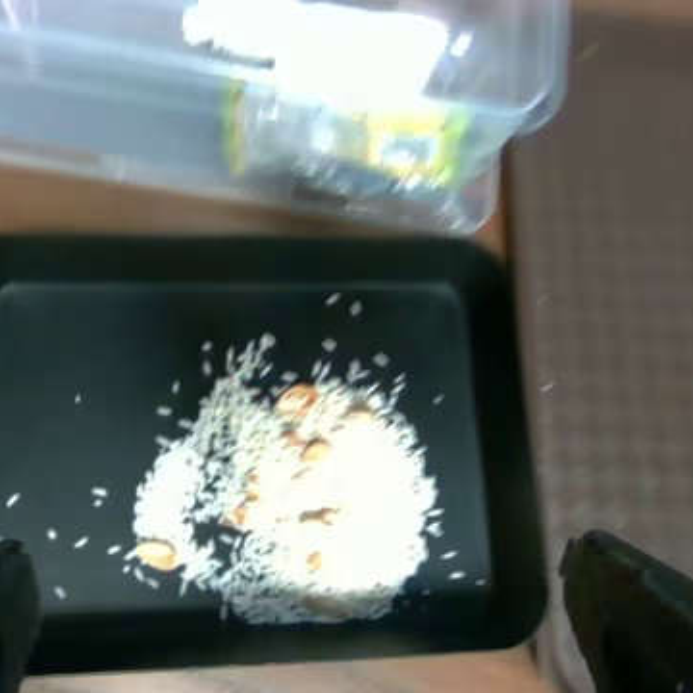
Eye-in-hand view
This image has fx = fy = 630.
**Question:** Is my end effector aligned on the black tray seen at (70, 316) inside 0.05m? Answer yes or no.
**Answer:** No.

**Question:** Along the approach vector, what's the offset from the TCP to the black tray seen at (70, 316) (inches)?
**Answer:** 8.7

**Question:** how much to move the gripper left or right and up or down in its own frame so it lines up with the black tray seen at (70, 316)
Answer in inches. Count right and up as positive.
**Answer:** (-4.5, -2.1)

